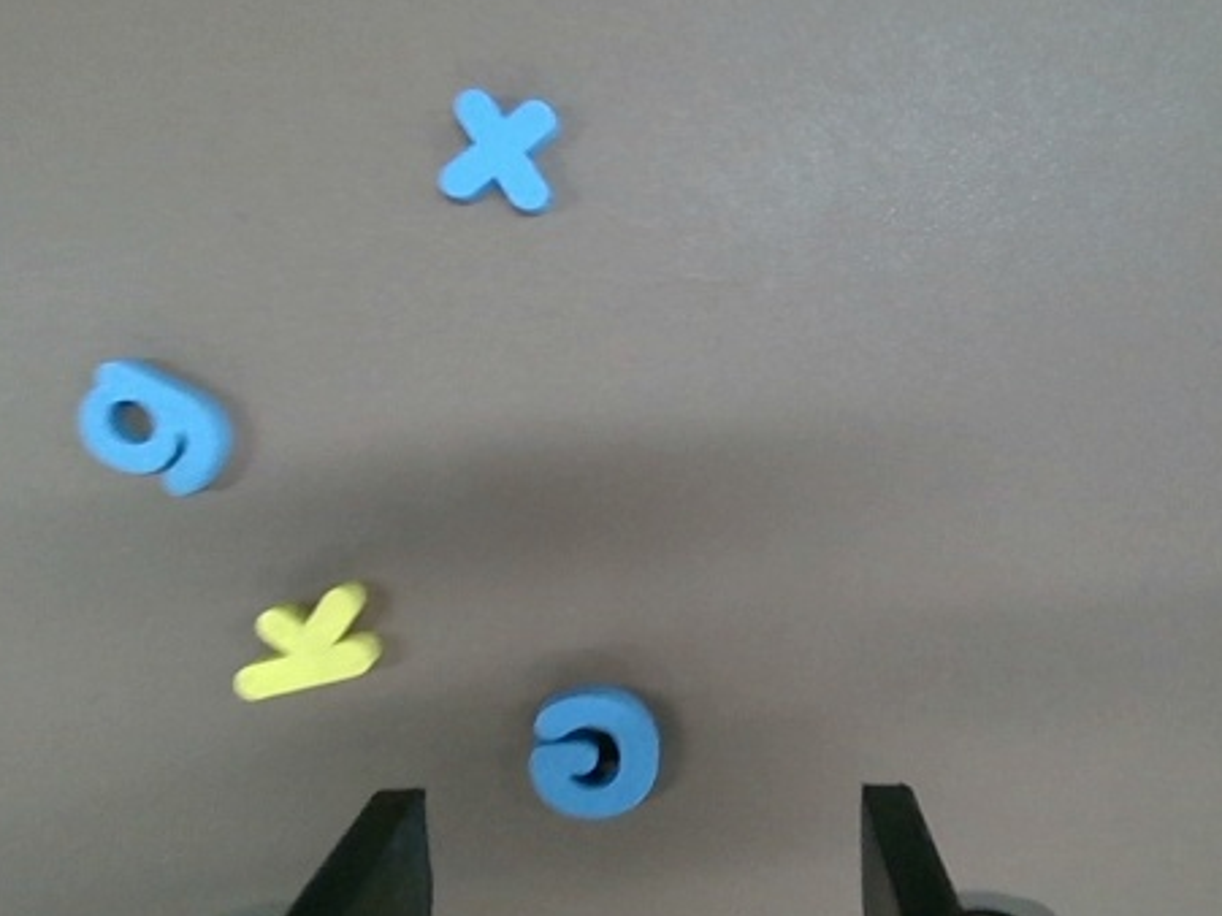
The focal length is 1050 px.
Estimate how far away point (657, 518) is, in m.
0.252
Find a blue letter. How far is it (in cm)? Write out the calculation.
Position in the image: (592, 754)
Edges: (529, 753), (662, 753)
Size in the image = 662 - 529 = 133 px
Actual size ≈ 3.2 cm
Distance = focal length * actual size / size in the image = 1050 * 3.2 / 133 = 25.3 cm
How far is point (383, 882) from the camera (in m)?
0.135
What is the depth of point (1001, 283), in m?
0.246
